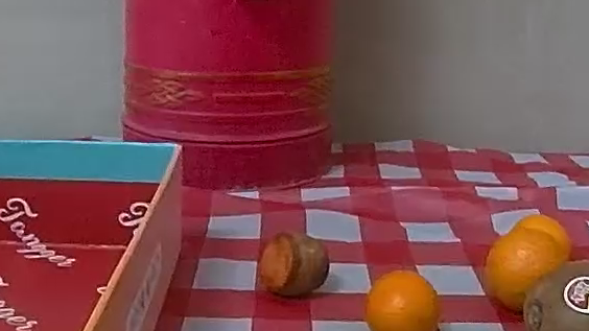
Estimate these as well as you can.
brown cut-faced fruit (x, y) ... (293,263)
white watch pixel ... Not in the image.
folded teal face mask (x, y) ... No folded teal face mask in this image.
